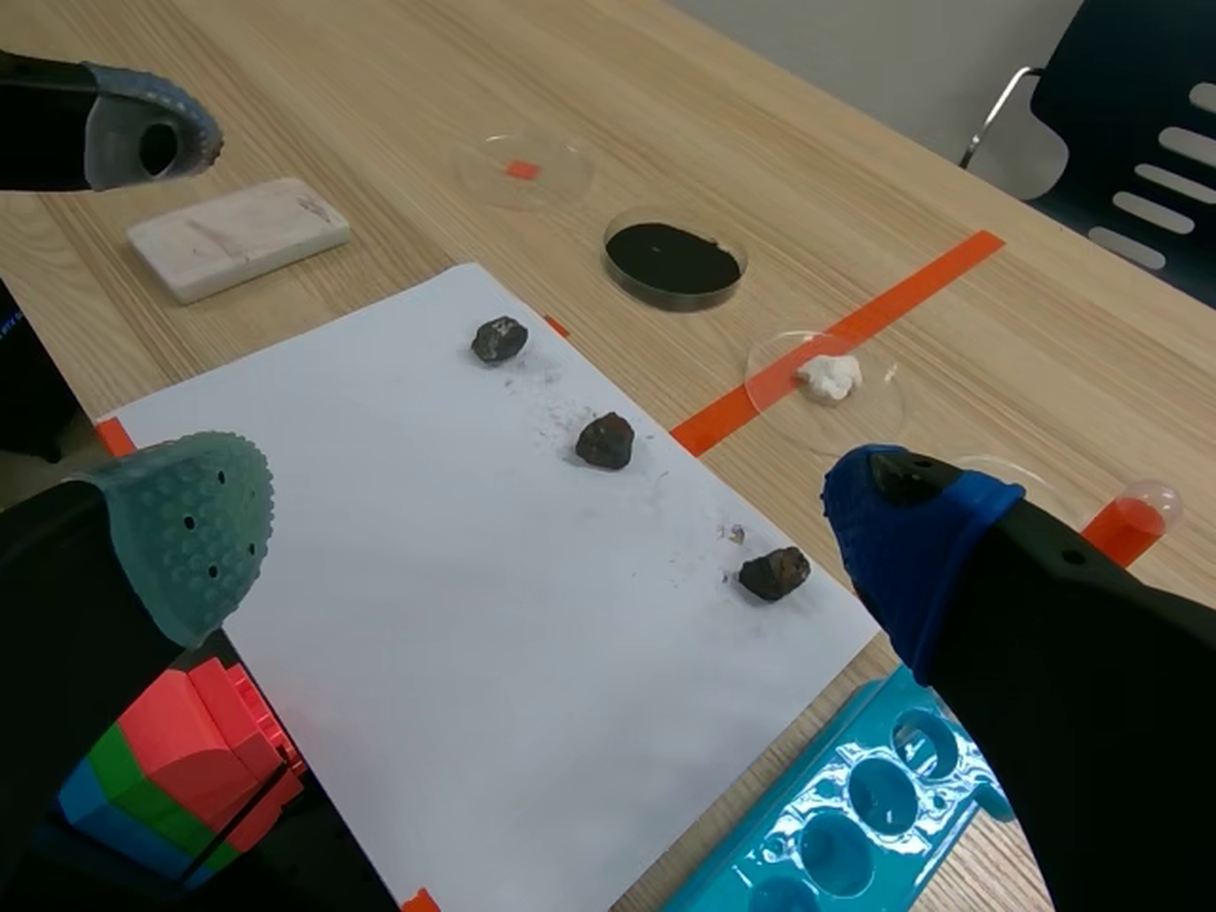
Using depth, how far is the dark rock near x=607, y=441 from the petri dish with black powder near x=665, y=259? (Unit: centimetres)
16.4 cm
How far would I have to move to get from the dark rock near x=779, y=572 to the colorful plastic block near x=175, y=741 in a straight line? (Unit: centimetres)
22.7 cm
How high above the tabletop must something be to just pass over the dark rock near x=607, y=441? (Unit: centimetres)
1.8 cm
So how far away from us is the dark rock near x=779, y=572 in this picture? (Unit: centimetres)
31.2 cm
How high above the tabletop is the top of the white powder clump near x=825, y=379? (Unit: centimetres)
1.5 cm
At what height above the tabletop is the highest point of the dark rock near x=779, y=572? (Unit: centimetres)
2.1 cm
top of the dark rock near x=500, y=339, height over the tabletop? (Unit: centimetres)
2.4 cm
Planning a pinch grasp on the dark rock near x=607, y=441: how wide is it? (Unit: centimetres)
2.3 cm
